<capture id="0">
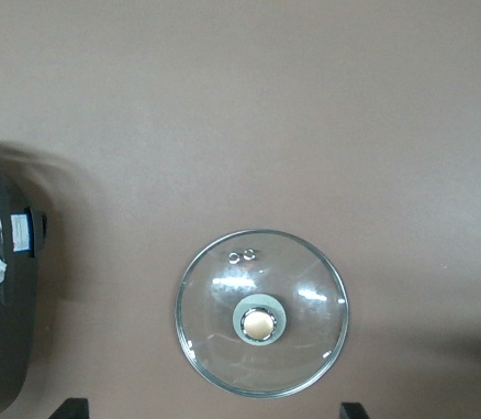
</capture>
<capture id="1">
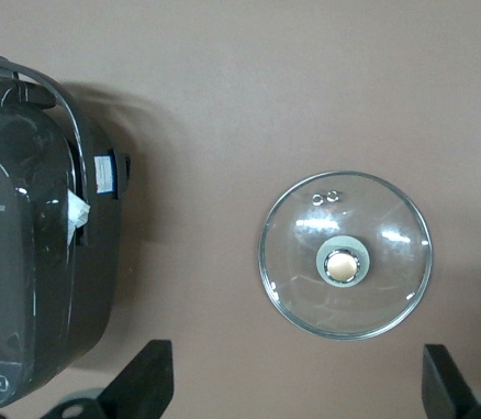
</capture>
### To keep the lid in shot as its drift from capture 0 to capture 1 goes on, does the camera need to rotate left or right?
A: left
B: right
B

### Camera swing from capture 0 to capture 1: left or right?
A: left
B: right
A

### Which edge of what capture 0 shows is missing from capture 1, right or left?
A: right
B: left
A

